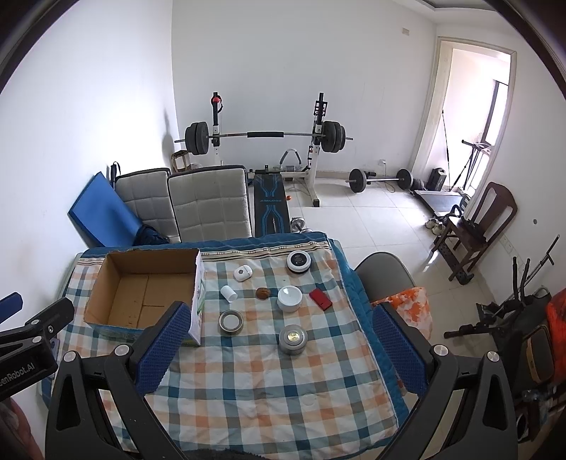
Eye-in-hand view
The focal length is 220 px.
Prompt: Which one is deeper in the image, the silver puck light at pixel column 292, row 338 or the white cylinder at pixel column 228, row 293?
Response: white cylinder

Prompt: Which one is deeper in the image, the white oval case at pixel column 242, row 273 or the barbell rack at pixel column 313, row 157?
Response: barbell rack

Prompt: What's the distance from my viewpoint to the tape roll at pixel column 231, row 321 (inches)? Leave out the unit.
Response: 20.3

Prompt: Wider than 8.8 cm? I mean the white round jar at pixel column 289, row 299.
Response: No

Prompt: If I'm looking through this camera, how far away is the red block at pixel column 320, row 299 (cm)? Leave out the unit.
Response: 58.7

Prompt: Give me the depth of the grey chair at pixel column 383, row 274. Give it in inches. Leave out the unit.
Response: 23.4

